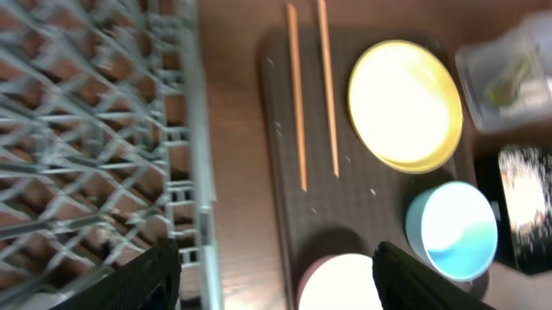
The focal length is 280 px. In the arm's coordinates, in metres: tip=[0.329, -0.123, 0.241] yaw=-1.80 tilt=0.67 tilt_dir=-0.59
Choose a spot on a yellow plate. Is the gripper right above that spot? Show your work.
Yellow plate: pixel (405, 106)
Going straight down, the gripper lands at: (220, 216)
Gap right in the image: about 0.259 m
Gap up in the image: about 0.159 m
Image right, in the arm's axes = (cos(yaw), sin(yaw)) = (cos(-1.80), sin(-1.80)) = (-0.227, -0.974)
Image up, in the arm's axes = (-sin(yaw), cos(yaw)) = (0.974, -0.227)
Move = gap right * image right + gap up * image up = 0.259 * (-0.227, -0.974) + 0.159 * (0.974, -0.227) = (0.096, -0.288) m
New position = tip + move = (0.329, -0.123) + (0.096, -0.288) = (0.425, -0.411) m
Distance to move = sqrt(0.096^2 + (-0.288)^2) = 0.304 m
Lined up (within 0.02 m)? 0.304 >= 0.02, so no
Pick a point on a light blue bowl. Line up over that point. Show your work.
Light blue bowl: pixel (451, 222)
Going straight down, the gripper lands at: (220, 216)
Gap right in the image: about 0.329 m
Gap up in the image: about -0.009 m
Image right, in the arm's axes = (cos(yaw), sin(yaw)) = (cos(-1.80), sin(-1.80)) = (-0.227, -0.974)
Image up, in the arm's axes = (-sin(yaw), cos(yaw)) = (0.974, -0.227)
Move = gap right * image right + gap up * image up = 0.329 * (-0.227, -0.974) + (-0.009) * (0.974, -0.227) = (-0.083, -0.318) m
New position = tip + move = (0.329, -0.123) + (-0.083, -0.318) = (0.246, -0.441) m
Distance to move = sqrt((-0.083)^2 + (-0.318)^2) = 0.329 m
Lined up before moving (within 0.02 m)? 0.329 >= 0.02, so no
